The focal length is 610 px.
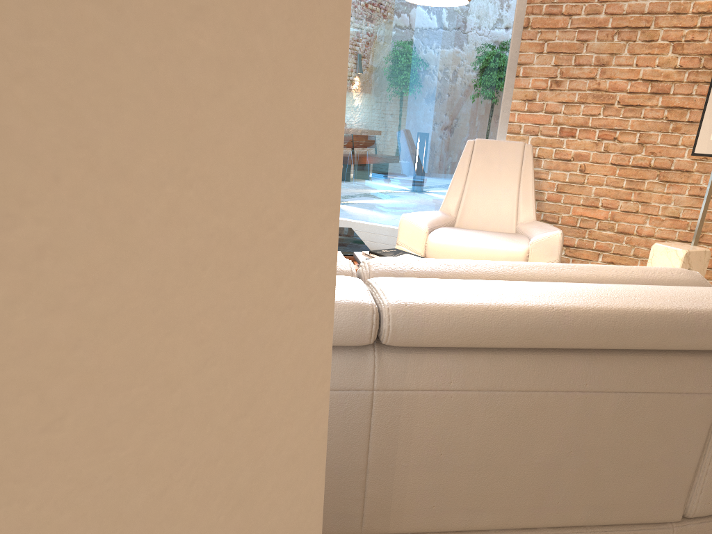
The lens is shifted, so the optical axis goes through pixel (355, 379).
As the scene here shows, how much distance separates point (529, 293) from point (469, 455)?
358 millimetres

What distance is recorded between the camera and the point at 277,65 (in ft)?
1.73

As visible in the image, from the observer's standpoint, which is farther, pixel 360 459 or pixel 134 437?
pixel 360 459

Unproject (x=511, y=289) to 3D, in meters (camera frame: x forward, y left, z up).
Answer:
(1.25, -0.32, 0.19)

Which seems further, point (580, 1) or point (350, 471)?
point (580, 1)

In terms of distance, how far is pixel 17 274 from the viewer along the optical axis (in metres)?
0.38

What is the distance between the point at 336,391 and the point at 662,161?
3.78 m

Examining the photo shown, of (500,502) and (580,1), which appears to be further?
(580,1)

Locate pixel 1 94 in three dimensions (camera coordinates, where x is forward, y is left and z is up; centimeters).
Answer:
(34, 20, 16)

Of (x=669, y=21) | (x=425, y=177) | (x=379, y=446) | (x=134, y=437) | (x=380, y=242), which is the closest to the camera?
(x=134, y=437)

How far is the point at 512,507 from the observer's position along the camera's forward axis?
1.37 m

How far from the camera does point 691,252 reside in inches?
131

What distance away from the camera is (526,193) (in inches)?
163

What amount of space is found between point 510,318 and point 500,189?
10.9 ft

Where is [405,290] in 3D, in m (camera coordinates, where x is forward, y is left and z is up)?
(1.19, -0.10, 0.17)

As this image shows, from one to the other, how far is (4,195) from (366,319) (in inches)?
31.5

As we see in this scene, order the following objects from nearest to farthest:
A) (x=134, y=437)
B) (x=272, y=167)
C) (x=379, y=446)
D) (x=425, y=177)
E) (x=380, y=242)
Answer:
(x=134, y=437) → (x=272, y=167) → (x=379, y=446) → (x=425, y=177) → (x=380, y=242)

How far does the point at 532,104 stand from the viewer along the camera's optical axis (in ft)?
14.1

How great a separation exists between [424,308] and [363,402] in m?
0.22

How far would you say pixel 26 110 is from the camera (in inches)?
14.0

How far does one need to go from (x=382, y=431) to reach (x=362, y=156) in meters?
4.45

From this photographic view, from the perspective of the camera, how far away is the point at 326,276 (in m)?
0.68

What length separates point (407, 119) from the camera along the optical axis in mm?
4900
